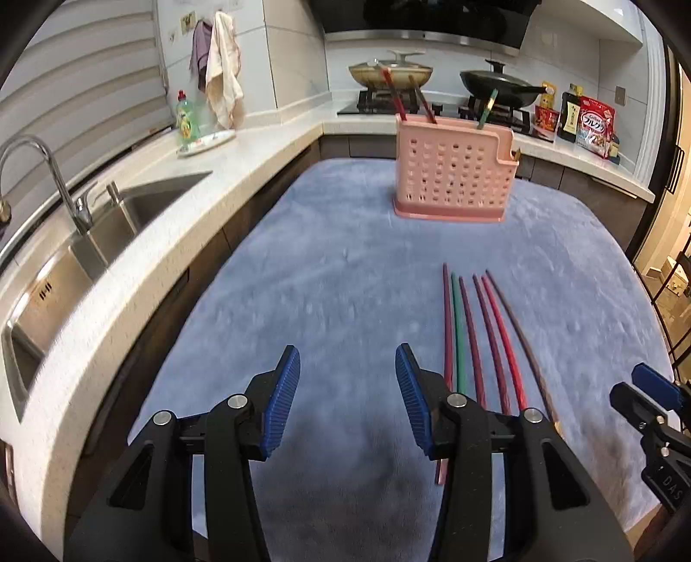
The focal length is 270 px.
What distance is the spot at pixel column 491, row 139 from the camera at? Answer in a sentence.

Its depth is about 27.8 cm.

The spot at pixel column 276, row 184 is how far from the camera? Tell me briefly.

Maybe 52.1 cm.

Between the spot at pixel column 276, row 184 and the spot at pixel column 166, row 269, what's the distance? Answer in a sentence.

It's about 31.8 cm.

From this vantage point, how far off is the spot at pixel column 306, row 364? Tell me briefly.

Roughly 23.1 cm.

Would the spot at pixel column 528, row 184 be farther from the viewpoint than the spot at pixel column 368, row 465? (yes/no)

yes

